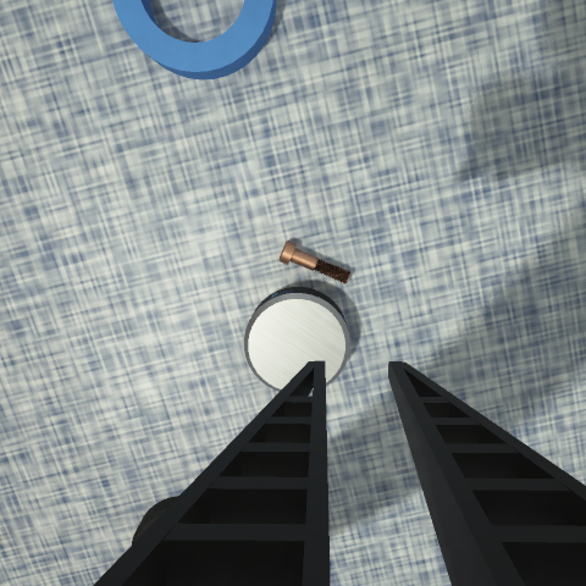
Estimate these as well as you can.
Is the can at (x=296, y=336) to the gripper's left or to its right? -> left
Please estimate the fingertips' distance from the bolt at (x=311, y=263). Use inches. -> approximately 10.1 in
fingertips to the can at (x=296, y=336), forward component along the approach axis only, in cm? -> approximately 23.5 cm
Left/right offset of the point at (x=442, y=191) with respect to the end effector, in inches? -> right: 3.5 in
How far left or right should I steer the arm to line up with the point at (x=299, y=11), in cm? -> left: 2.7 cm
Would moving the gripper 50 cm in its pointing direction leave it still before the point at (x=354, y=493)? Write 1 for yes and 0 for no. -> 0
